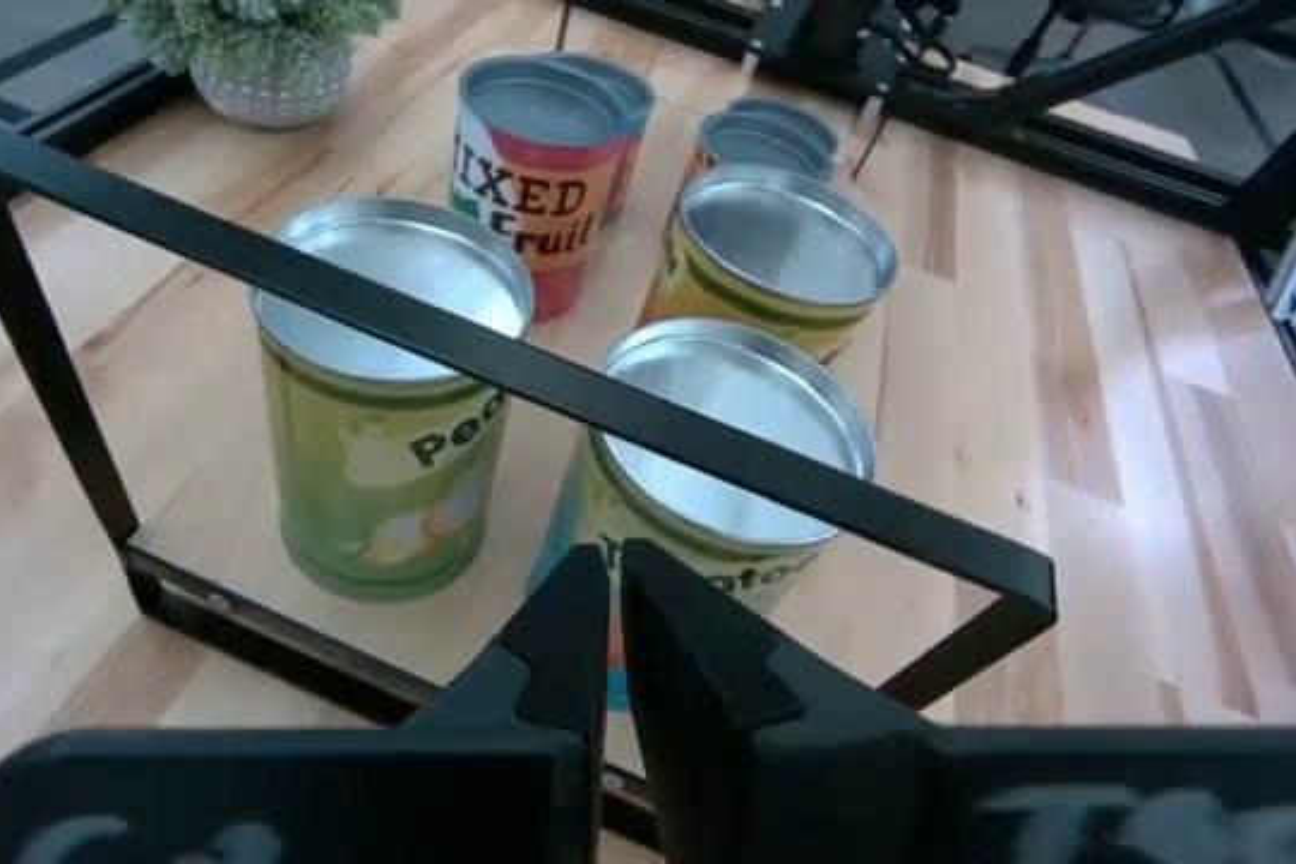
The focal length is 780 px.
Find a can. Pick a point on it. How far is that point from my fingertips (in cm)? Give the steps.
Where the fingertips would meet: pixel (610, 576), depth ≈ 11.0 cm
Can: pixel (538, 118), depth ≈ 29.8 cm
Forward = object depth − fingertip depth = 29.8 − 11.0 = 18.8 cm
Right of the fingertips ≈ -1.0 cm
Down from the fingertips ≈ -14.2 cm
Total distance = √(forward² + right² + down²) = √(18.8² + (-1.0)² + (-14.2)²) = 23.6 cm
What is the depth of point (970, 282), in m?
0.51
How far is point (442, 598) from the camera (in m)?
0.25
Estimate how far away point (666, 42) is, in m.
0.67
